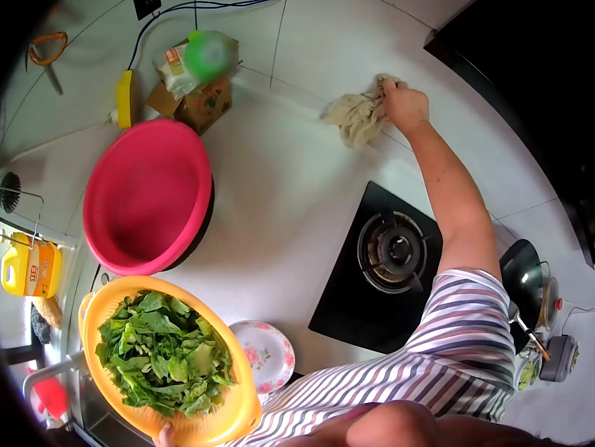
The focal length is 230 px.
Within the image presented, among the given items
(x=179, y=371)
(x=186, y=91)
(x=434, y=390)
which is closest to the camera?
(x=434, y=390)

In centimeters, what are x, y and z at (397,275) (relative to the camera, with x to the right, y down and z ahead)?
(24.6, 13.2, 52.1)

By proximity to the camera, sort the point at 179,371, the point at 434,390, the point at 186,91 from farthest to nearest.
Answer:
the point at 186,91 → the point at 179,371 → the point at 434,390

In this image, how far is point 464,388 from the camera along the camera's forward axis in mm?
110

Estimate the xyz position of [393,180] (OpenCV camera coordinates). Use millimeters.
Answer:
(263, -120, 583)

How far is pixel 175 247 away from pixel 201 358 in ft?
0.58

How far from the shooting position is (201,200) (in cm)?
36.3

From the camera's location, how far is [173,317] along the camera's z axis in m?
0.26

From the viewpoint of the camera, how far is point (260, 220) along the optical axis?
1.671ft

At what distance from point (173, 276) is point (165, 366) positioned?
25.1 cm

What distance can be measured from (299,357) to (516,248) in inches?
29.77

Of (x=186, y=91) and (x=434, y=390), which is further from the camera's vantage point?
(x=186, y=91)

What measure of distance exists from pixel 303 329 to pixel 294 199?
0.975 ft

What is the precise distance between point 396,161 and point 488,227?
0.41m

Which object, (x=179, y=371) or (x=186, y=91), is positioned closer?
(x=179, y=371)

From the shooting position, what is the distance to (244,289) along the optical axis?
473mm

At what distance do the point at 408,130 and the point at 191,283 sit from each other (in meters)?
0.54

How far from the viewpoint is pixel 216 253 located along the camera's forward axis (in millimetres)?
484

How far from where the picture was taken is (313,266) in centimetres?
50.0

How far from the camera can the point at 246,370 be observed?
0.804ft

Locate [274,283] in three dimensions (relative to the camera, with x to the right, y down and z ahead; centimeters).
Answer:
(-5.1, 12.8, 48.0)

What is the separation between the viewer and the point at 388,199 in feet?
1.88
